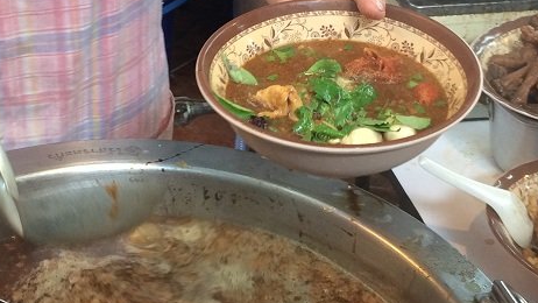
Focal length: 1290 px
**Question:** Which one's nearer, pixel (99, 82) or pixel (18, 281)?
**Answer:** pixel (18, 281)

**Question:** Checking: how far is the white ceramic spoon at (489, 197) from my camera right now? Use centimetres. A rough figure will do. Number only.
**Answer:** 95

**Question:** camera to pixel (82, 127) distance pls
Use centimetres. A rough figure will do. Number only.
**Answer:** 103

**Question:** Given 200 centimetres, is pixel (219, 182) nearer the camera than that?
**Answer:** Yes.

